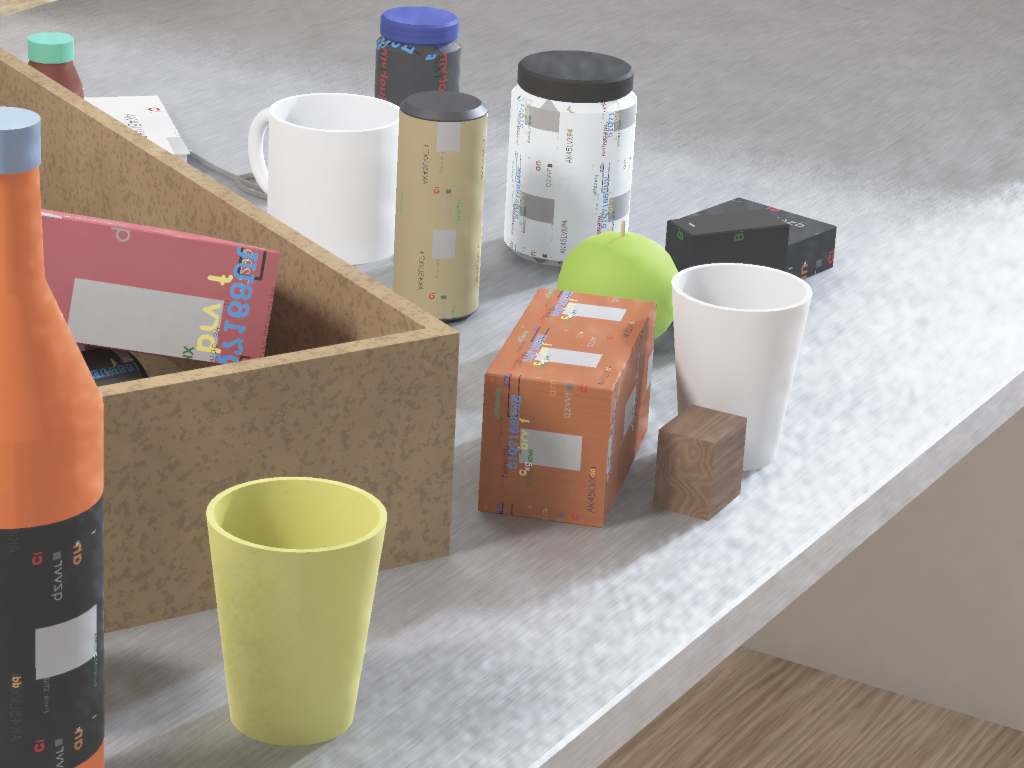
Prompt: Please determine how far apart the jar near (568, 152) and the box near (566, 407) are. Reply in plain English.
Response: About 0.39 m apart.

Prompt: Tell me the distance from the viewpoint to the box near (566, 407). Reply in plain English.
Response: Roughly 1.45 m.

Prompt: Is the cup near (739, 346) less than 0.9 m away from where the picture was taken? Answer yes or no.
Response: no

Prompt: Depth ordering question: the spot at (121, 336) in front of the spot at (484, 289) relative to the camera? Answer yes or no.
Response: yes

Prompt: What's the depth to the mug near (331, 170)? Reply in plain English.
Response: It's about 1.80 m away.

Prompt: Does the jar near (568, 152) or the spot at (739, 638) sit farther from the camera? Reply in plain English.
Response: The farther one is the jar near (568, 152).

